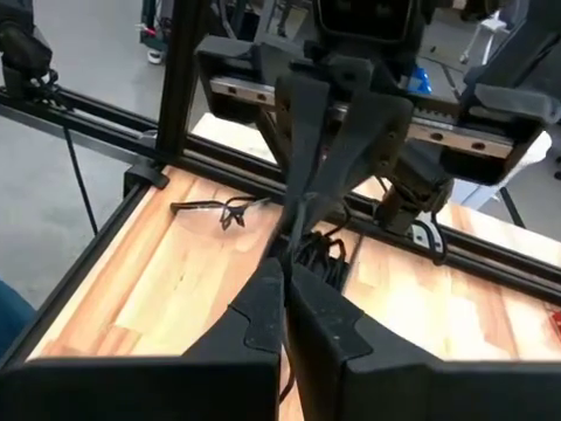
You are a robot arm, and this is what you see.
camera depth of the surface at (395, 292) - 0.529 m.
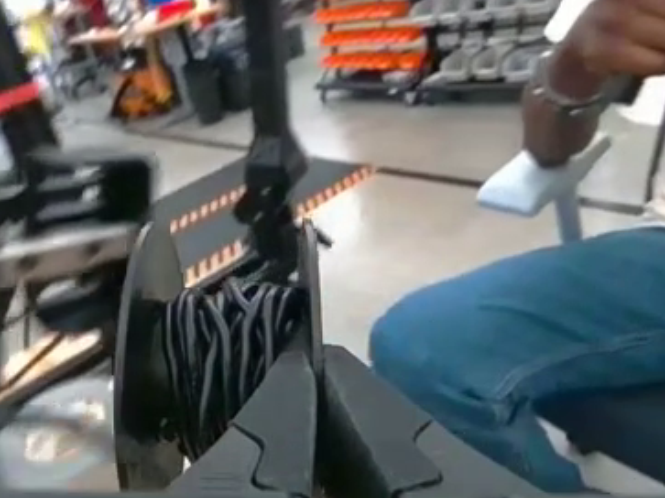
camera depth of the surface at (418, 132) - 3.381 m.
